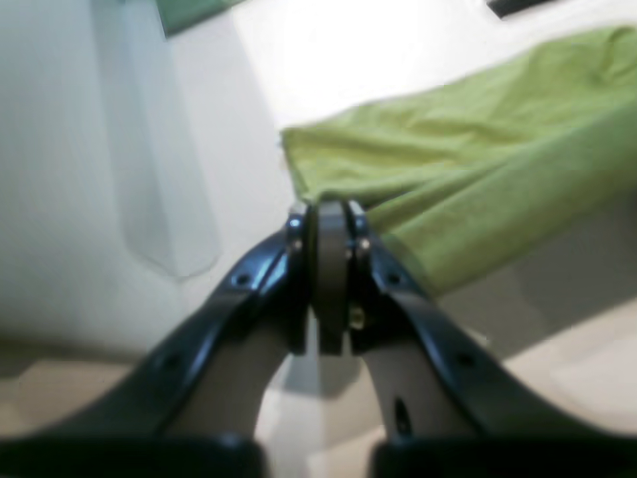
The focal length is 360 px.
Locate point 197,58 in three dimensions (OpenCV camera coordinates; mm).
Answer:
(-182, -271, 546)

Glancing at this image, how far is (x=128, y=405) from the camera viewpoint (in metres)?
0.05

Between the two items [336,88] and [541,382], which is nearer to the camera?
[541,382]

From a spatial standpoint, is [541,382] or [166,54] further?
[166,54]

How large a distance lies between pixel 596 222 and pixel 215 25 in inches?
22.77

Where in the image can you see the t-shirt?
(488, 159)

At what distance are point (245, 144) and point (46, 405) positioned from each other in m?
0.37

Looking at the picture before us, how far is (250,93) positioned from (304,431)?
0.42 metres

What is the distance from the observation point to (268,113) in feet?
1.56

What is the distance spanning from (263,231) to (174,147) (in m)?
0.18

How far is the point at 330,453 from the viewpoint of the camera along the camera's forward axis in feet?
1.05

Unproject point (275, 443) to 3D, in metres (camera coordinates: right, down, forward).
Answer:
(-0.040, 0.190, 0.333)

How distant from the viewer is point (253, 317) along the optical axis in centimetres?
8.0

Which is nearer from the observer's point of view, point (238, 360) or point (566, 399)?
point (238, 360)

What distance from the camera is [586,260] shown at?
0.33 metres

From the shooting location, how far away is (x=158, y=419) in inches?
2.04

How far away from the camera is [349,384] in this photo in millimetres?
338

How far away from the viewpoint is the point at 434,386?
6.1 centimetres
